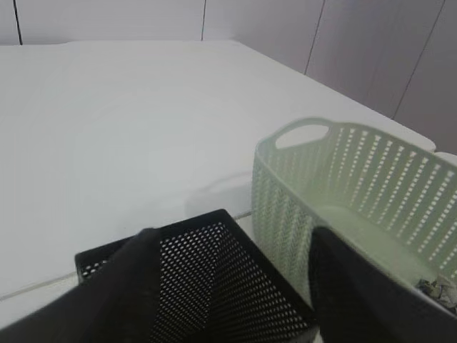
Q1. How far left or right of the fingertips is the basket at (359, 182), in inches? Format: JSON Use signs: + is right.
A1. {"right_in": 4.9}

